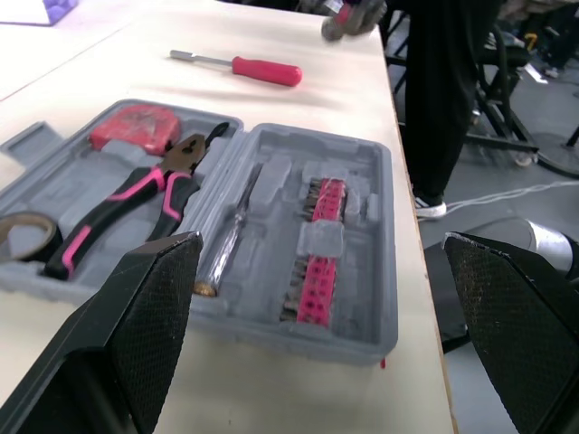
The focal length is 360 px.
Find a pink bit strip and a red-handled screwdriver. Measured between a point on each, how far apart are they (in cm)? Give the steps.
Pink bit strip: pixel (317, 293), depth: about 19.4 cm
Red-handled screwdriver: pixel (263, 69), depth: about 42.4 cm
Difference in the image plane: about 21.9 cm
Depth difference = 42.4 - 19.4 = 23.0 cm
Straight-line distance = sqrt(difference in the image plane^2 + depth difference^2) = sqrt(21.9^2 + 23.0^2) = 31.8 cm
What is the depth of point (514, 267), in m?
0.072
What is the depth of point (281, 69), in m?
0.423
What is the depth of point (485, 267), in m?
0.083
